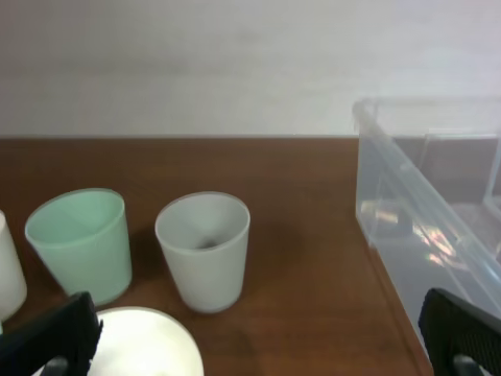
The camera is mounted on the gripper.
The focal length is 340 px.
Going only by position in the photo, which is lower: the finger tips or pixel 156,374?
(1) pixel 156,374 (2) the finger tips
1
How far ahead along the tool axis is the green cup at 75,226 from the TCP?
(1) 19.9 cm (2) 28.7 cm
1
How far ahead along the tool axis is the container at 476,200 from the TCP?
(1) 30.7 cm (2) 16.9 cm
1
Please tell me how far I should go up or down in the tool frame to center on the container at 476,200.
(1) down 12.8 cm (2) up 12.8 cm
1
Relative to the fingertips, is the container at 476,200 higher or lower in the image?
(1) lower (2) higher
2
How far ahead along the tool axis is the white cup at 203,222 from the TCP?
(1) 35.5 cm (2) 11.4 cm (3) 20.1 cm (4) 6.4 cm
3
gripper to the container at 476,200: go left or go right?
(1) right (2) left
1
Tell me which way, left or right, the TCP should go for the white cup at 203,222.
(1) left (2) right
1
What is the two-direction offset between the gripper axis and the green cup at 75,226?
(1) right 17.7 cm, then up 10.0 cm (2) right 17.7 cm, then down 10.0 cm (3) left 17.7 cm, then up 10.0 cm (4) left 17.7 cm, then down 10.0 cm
4
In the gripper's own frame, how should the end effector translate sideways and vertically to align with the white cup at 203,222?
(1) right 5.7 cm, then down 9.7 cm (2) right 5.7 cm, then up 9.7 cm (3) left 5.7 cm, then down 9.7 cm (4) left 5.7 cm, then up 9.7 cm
3
